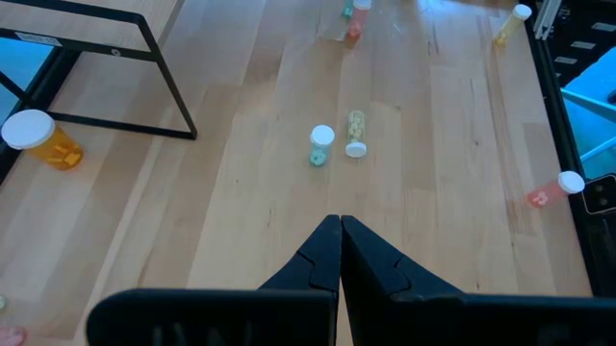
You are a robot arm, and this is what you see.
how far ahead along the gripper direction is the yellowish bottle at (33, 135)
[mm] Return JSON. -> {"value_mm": 220}
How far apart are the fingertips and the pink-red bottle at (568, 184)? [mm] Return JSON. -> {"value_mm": 387}
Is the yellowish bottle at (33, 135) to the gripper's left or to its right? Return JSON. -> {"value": "left"}
